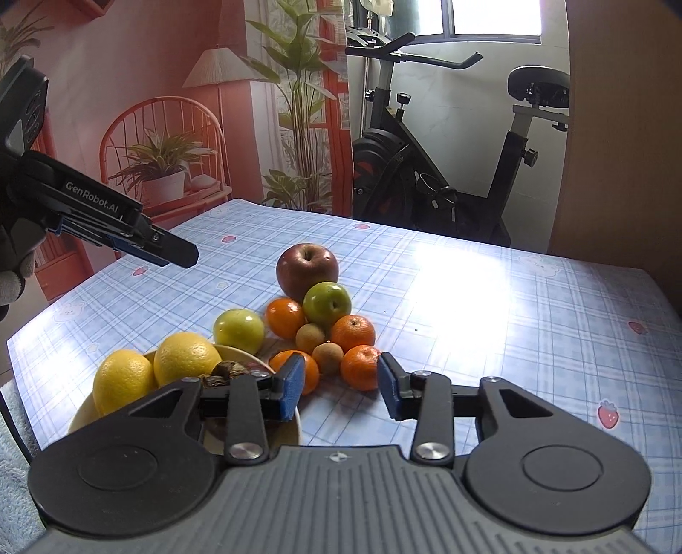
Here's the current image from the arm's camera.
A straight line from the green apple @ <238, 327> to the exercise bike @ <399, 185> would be 42.0 in long.
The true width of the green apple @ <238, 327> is 1.8 in.
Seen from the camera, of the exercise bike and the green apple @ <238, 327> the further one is the exercise bike.
